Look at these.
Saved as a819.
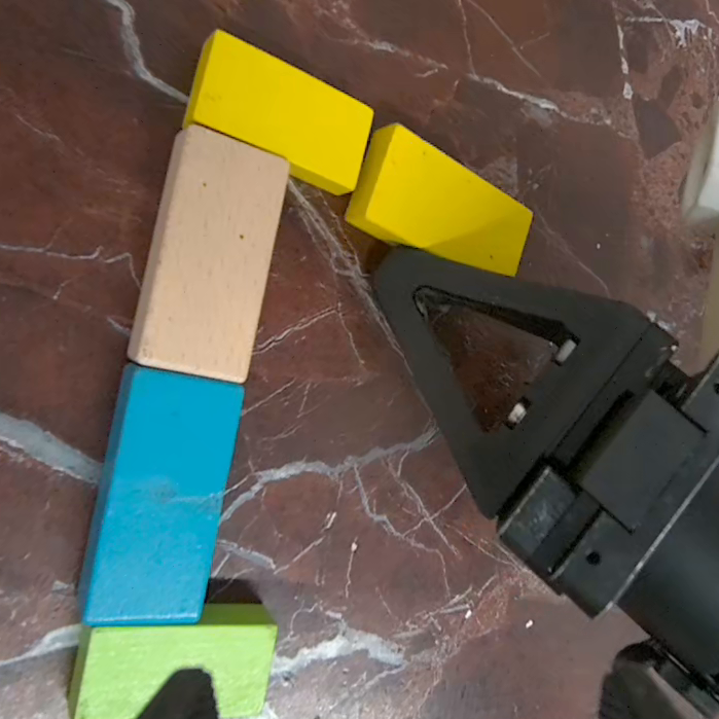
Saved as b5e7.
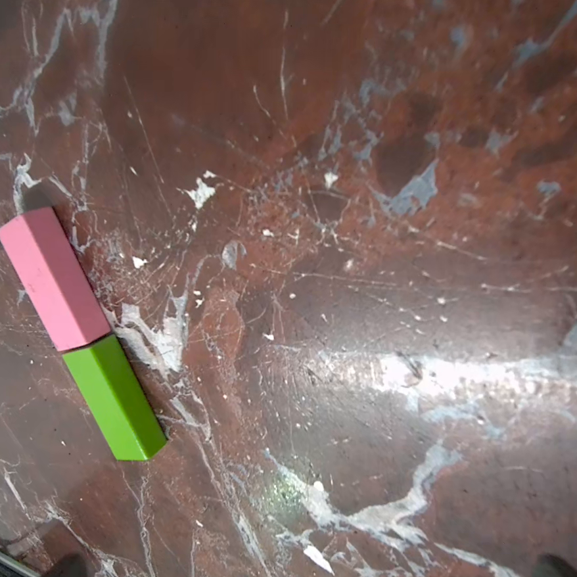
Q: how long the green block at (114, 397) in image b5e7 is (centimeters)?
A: 6.0
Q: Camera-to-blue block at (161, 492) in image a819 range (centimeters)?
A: 17.7
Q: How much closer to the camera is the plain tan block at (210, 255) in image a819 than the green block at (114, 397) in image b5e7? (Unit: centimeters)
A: 3.2
